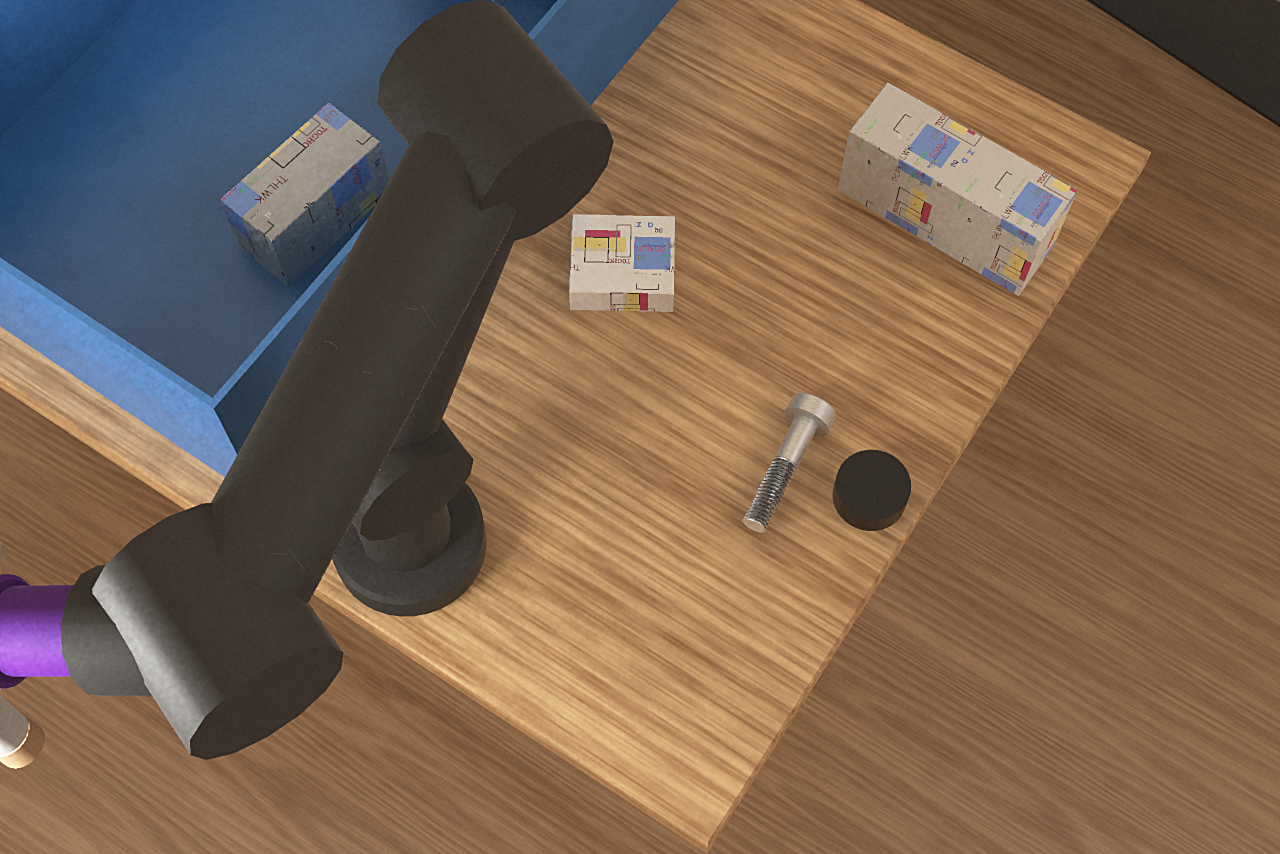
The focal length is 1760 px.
Ignore everything else; how wide is the cylinder at (871, 490)?
A. 0.03 m
B. 0.06 m
Answer: B
